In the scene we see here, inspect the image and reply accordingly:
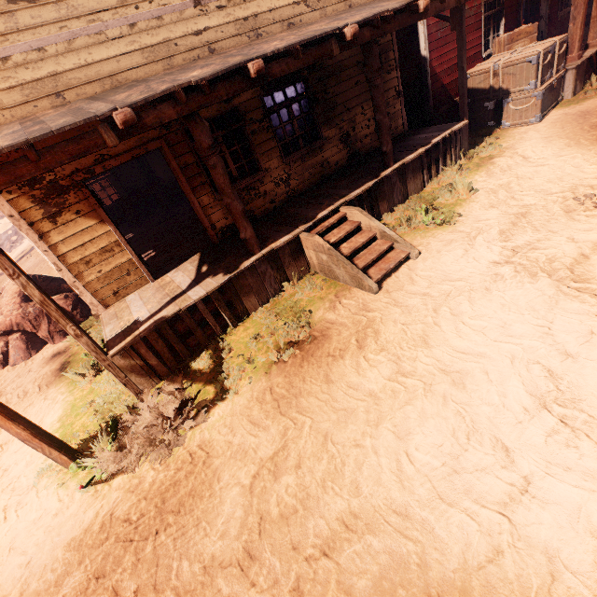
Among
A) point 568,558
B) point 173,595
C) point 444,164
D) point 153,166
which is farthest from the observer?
point 153,166

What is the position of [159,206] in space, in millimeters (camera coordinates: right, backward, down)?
(-6267, -13414, -4129)

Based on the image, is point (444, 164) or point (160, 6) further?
point (444, 164)

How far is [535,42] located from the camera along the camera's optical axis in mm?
9273

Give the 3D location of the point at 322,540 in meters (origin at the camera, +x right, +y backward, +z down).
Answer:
(0.21, -2.67, 2.17)

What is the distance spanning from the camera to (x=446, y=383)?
3.42 meters

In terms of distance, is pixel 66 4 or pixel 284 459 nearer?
pixel 284 459

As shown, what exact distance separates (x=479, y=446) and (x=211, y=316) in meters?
4.34

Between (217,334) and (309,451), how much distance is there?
9.78 feet

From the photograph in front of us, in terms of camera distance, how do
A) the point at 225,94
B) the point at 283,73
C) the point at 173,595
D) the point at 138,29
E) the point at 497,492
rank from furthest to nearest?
the point at 138,29, the point at 283,73, the point at 225,94, the point at 173,595, the point at 497,492

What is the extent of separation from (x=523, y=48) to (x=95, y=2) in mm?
11389

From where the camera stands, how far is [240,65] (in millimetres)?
4176

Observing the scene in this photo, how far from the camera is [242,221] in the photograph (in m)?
5.32

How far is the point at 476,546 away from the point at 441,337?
2.24 m

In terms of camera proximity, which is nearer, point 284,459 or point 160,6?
point 284,459

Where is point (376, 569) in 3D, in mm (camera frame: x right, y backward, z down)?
(625, -2396, 2176)

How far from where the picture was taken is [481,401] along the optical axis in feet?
10.3

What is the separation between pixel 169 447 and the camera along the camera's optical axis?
12.2 ft

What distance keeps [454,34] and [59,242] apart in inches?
505

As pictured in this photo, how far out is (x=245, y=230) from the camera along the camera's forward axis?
17.8 ft

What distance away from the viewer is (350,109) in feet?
26.6

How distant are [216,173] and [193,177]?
1.84 meters

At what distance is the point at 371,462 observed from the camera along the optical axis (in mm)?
3041
